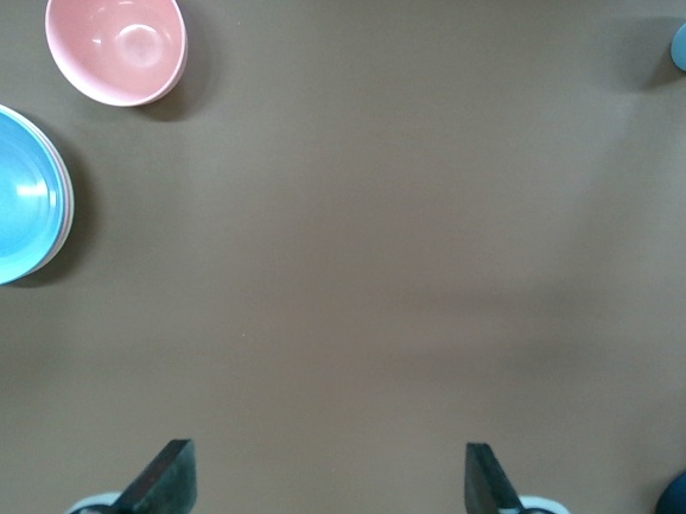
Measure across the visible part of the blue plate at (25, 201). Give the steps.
Actual size: about 16.6 cm
Edges: (26, 120), (26, 273)
Apparent size = 273 - 120 = 153 px
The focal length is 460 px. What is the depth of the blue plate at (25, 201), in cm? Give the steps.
Distance = focal length * actual size / apparent size = 460 * 16.6 / 153 = 49.9 cm
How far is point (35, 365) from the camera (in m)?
0.57
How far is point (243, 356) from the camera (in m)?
0.58
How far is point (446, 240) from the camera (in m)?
0.56
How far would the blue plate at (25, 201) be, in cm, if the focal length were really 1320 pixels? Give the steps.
Distance = focal length * actual size / apparent size = 1320 * 16.6 / 153 = 143.2 cm
